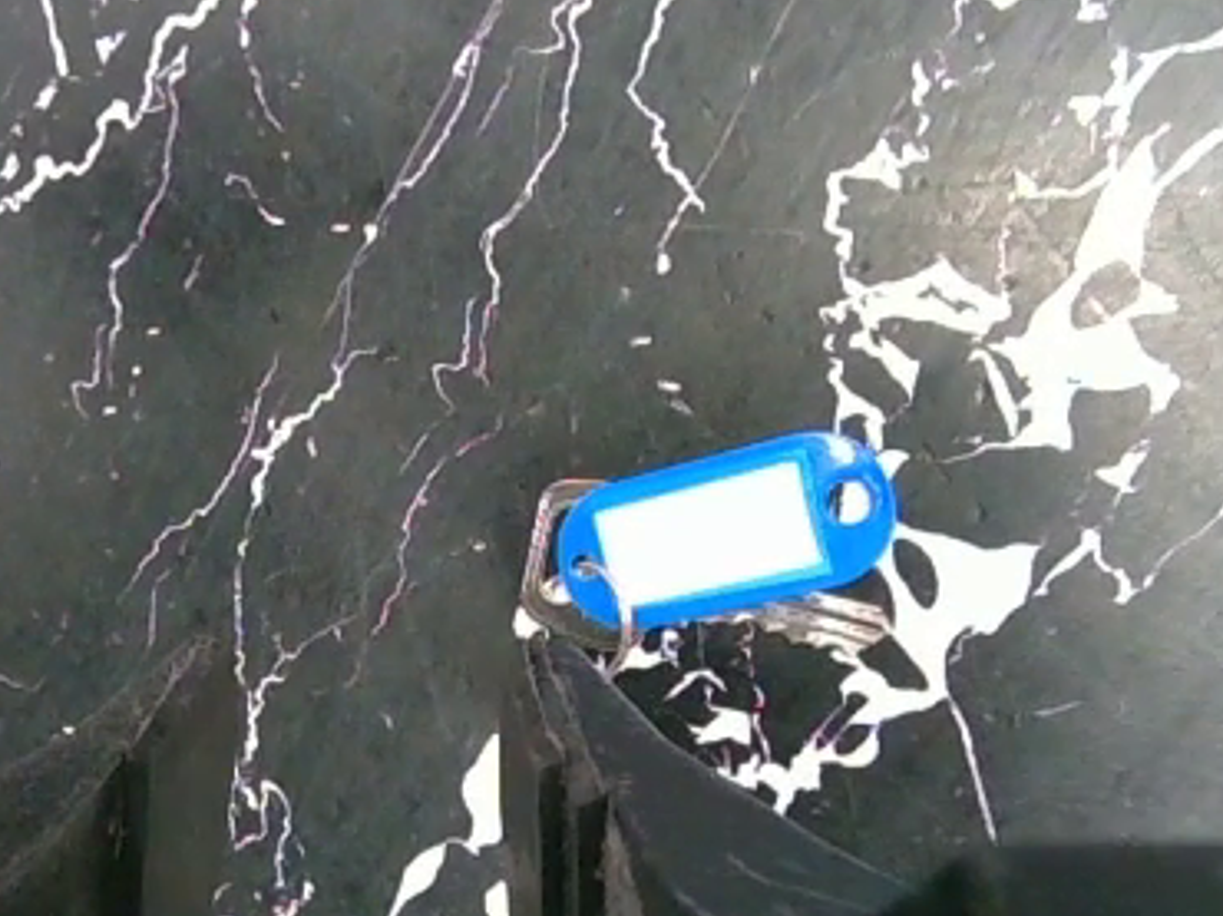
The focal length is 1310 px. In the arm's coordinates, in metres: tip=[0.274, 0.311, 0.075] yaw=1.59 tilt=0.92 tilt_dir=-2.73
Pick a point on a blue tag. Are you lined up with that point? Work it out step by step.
Blue tag: at (788, 517)
Going straight down, the gripper lands at: (534, 608)
Offset right in the picture ≈ 0.037 m
Offset up in the picture ≈ 0.015 m
Picture right, in the arm's axes = (cos(yaw), sin(yaw)) = (cos(1.59), sin(1.59)) = (-0.019, 1.000)
Picture up, in the arm's axes = (-sin(yaw), cos(yaw)) = (-1.000, -0.019)
Move = offset right × picture right + offset up × picture up = 0.037 × (-0.019, 1.000) + 0.015 × (-1.000, -0.019) = (-0.016, 0.037) m
New position = tip + move = (0.274, 0.311) + (-0.016, 0.037) = (0.258, 0.348) m
Length of the move = √((-0.016)² + 0.037²) = 0.040 m
Lined up (within 0.02 m)? 0.040 ≥ 0.02, so no
